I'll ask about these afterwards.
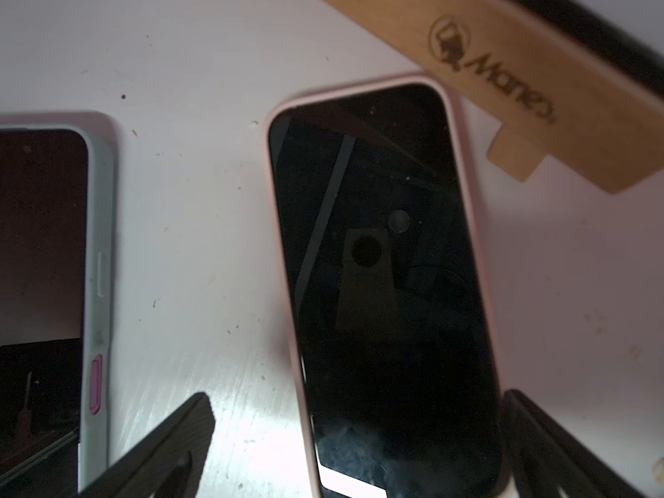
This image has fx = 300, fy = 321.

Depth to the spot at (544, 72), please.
2.5 in
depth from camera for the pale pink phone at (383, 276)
4.6 in
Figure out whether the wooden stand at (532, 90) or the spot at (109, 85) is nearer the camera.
the wooden stand at (532, 90)
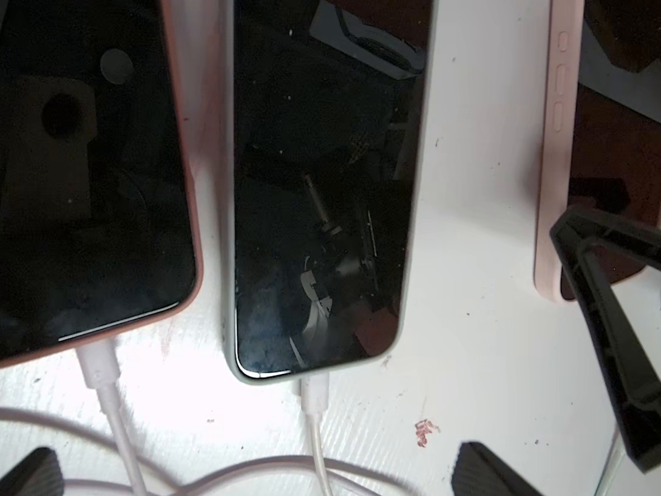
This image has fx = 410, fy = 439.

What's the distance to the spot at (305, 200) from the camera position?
5.7 in
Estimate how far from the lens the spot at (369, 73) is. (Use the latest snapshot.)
5.7 in
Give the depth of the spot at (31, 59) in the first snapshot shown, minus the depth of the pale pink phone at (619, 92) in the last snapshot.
-2.7 in
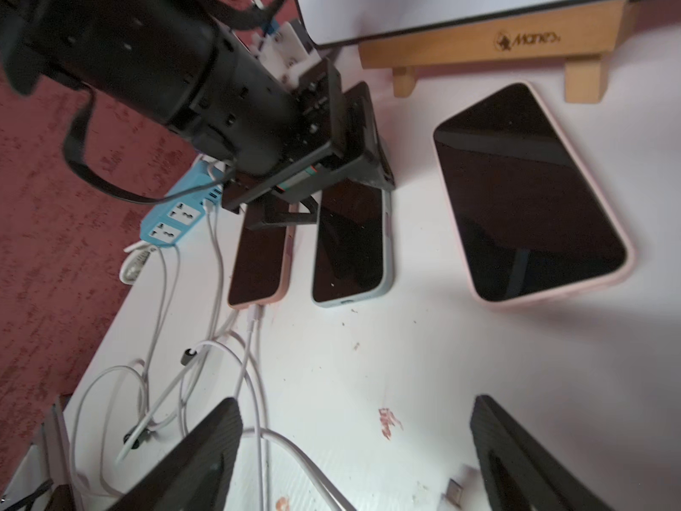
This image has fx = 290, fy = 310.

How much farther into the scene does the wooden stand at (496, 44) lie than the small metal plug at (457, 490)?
1.0 in
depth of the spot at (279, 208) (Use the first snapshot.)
4.8 in
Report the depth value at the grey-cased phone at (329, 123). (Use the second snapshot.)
5.5 in
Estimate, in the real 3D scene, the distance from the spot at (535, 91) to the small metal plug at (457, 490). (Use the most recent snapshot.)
8.8 in
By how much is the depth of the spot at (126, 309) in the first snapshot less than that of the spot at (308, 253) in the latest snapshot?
5.4 in
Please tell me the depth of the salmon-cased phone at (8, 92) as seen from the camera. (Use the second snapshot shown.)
3.4 in
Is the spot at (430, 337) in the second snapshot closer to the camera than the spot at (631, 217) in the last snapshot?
no
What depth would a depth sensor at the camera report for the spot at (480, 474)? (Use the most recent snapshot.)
5.4 in
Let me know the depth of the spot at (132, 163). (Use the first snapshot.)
5.3 in
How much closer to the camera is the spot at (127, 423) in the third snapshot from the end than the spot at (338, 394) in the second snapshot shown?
2.0 in
